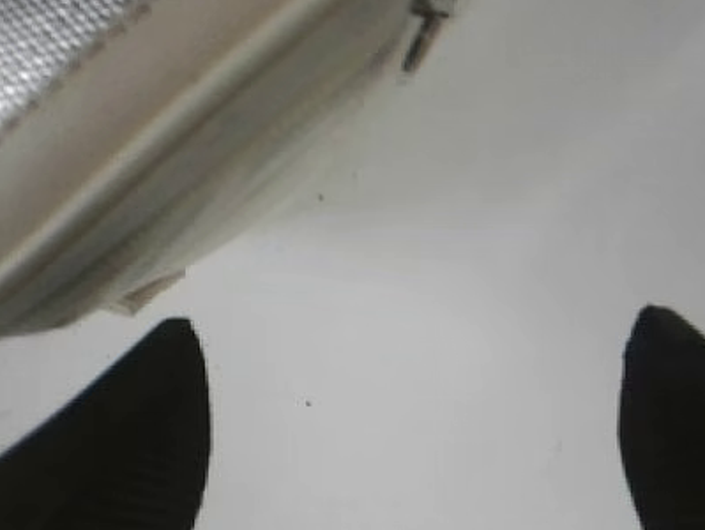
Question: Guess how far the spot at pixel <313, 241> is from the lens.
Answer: 225 mm

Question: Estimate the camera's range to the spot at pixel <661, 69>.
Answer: 202 mm

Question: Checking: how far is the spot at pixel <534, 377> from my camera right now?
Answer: 220 mm

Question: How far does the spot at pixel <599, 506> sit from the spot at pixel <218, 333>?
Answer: 108 mm

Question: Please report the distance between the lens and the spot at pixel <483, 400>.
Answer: 223 mm

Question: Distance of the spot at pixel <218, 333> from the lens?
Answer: 234 mm

